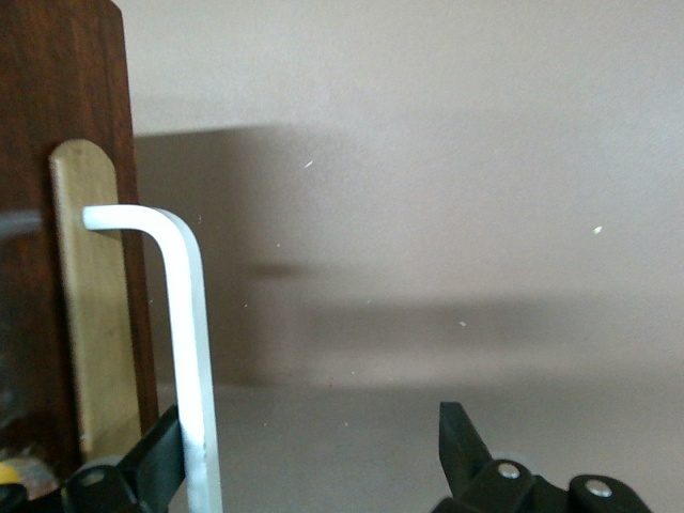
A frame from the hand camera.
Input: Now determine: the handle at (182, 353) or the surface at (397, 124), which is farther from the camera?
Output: surface at (397, 124)
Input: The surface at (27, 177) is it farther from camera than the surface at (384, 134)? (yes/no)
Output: no
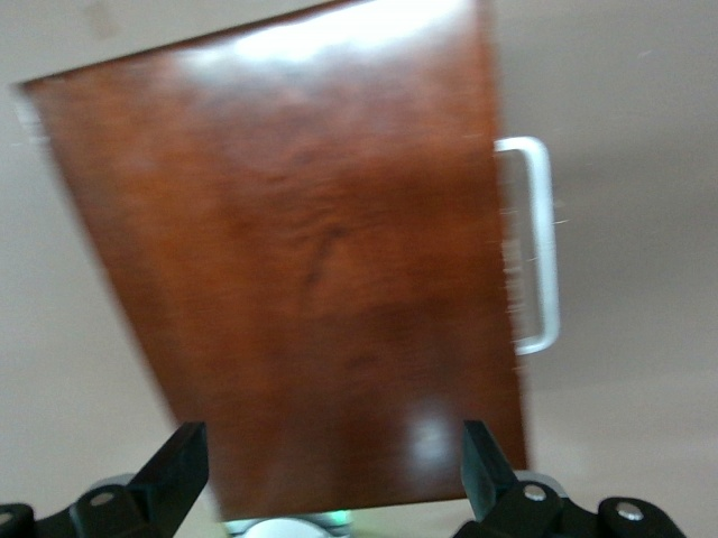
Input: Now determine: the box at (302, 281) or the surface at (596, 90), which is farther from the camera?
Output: surface at (596, 90)
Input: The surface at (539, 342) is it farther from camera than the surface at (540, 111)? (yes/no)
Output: yes
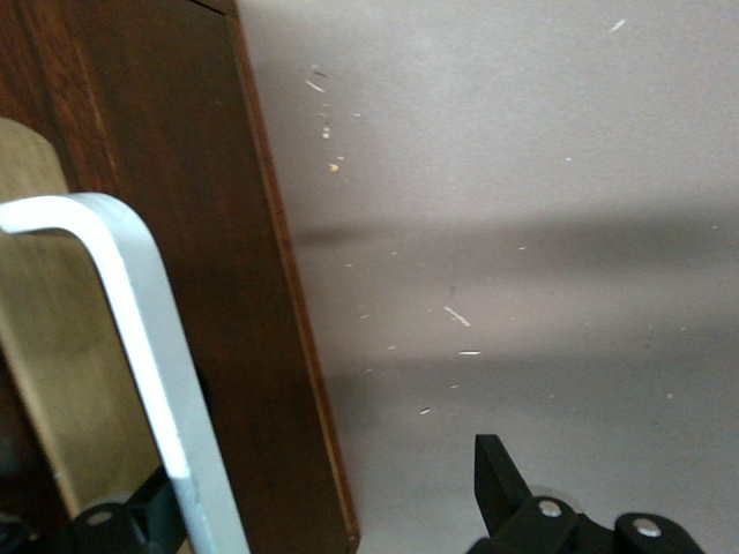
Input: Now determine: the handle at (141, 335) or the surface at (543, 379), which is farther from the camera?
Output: surface at (543, 379)
